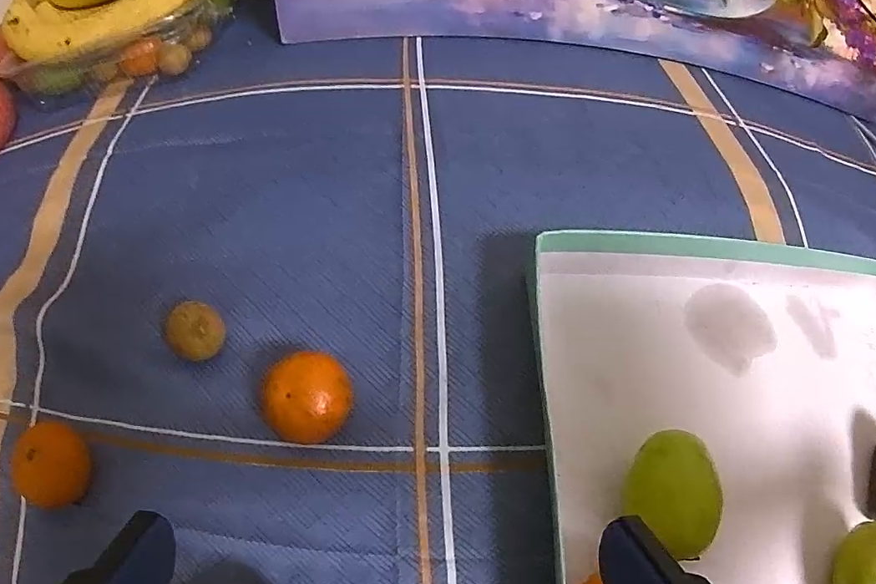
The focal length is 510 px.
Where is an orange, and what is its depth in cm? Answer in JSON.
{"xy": [306, 389], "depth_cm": 19.0}
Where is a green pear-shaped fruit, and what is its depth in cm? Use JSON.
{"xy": [673, 487], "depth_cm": 15.7}
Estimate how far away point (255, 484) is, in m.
0.20
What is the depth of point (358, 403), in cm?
21.3
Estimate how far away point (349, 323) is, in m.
0.23
